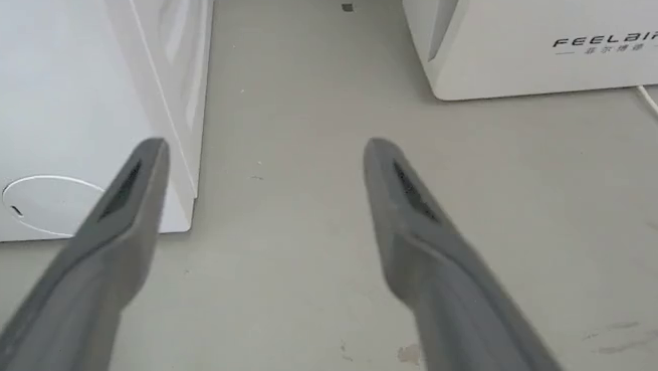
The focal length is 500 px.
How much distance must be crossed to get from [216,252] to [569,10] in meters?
0.45

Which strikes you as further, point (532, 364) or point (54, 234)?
point (54, 234)

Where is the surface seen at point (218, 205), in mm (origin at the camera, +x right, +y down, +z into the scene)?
(-129, 23, 571)

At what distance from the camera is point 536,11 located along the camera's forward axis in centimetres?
53.3

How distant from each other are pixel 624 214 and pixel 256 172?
15.85 inches

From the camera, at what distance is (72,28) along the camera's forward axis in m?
0.29

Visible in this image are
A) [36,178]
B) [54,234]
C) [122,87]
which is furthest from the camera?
[54,234]

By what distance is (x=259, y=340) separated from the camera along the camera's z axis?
1.592 ft

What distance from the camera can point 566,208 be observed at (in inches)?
22.90

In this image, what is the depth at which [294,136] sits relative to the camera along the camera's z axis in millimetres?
633

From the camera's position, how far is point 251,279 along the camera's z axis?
0.52 metres

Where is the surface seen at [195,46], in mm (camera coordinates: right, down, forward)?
(-169, -175, 598)

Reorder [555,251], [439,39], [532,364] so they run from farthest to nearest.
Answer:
[439,39] > [555,251] > [532,364]

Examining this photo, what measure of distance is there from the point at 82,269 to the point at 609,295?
0.55 meters

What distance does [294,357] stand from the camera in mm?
479

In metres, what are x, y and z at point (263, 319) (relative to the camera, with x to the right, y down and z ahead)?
(-0.065, 0.129, 0.497)

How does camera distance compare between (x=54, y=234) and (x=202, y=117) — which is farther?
(x=202, y=117)

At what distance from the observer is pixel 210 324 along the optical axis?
1.612 feet

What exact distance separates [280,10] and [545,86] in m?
0.41

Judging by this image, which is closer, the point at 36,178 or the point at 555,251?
the point at 36,178

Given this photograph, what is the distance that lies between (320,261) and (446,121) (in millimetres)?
255

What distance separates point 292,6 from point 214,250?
45.6 cm

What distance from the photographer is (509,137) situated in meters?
0.64
